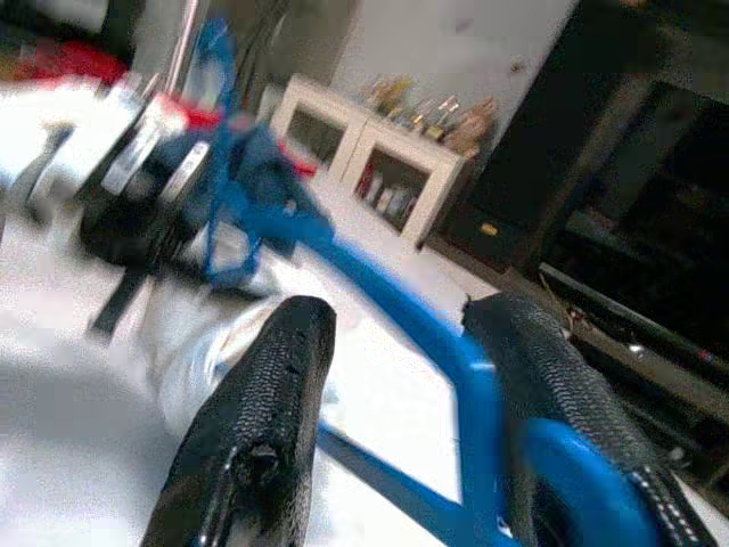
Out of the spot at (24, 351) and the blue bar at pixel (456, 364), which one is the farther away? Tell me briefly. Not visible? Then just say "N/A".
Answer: Probably the spot at (24, 351).
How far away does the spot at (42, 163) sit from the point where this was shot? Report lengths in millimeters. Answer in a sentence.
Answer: It's 203 mm away.
